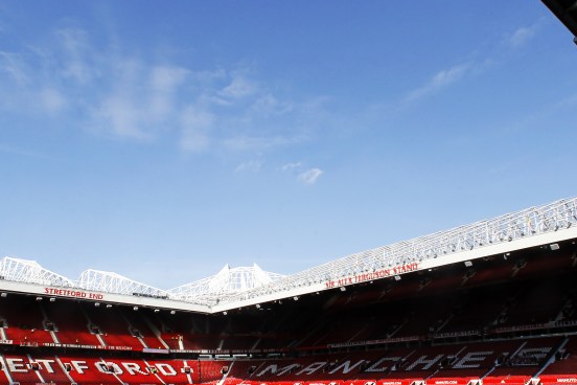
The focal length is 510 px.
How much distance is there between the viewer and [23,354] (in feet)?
179

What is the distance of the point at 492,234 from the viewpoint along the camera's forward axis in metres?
39.5

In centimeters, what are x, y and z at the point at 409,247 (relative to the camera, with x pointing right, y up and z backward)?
(1059, -494, -4485)

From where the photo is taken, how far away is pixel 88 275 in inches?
2924

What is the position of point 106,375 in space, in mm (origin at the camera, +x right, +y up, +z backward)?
(-20816, -20830, -55394)

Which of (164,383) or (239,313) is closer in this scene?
(164,383)

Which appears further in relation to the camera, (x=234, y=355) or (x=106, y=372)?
(x=234, y=355)

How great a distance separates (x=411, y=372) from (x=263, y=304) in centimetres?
1960

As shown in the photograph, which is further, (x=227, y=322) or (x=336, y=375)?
(x=227, y=322)

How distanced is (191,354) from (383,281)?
3217 centimetres

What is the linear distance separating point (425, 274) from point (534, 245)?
1156cm

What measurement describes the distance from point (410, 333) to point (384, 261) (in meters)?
11.2

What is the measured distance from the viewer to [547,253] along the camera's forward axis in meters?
40.2

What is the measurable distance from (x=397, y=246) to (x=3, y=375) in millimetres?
41396

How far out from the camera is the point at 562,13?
1149cm

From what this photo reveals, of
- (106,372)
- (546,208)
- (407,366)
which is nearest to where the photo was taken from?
(546,208)

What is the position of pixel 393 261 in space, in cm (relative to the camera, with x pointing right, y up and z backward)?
(938, -625, -4553)

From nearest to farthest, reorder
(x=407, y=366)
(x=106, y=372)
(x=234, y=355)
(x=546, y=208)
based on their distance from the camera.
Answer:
1. (x=546, y=208)
2. (x=407, y=366)
3. (x=106, y=372)
4. (x=234, y=355)

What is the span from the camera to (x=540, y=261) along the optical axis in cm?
4087

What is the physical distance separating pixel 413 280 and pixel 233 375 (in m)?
28.2

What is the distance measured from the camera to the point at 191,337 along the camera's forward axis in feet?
223

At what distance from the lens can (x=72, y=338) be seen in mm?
57393

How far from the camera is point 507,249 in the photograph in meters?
37.5
